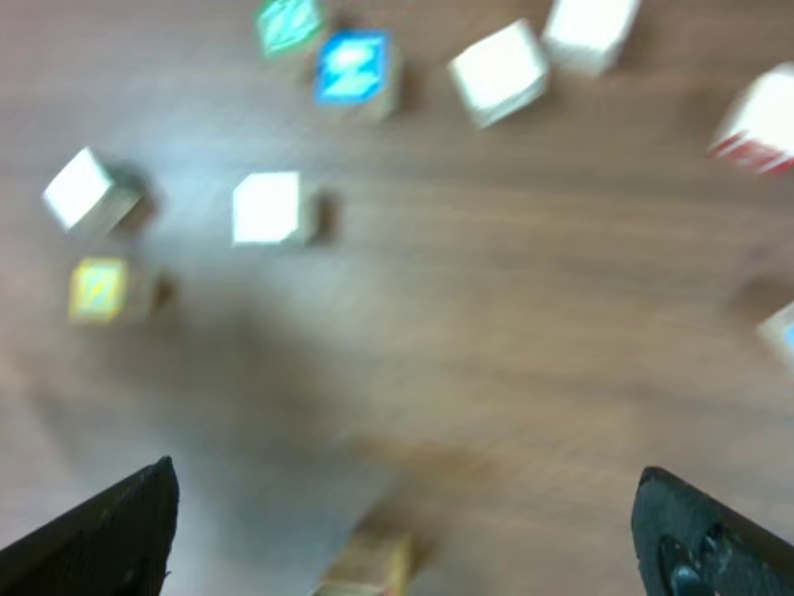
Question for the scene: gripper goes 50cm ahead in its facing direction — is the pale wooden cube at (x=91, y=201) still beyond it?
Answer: no
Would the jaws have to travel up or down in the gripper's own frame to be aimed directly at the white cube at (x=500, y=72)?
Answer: up
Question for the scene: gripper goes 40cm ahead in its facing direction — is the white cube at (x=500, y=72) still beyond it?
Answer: no
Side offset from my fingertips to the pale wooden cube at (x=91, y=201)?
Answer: 0.179m left
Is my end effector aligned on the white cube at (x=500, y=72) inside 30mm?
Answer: no
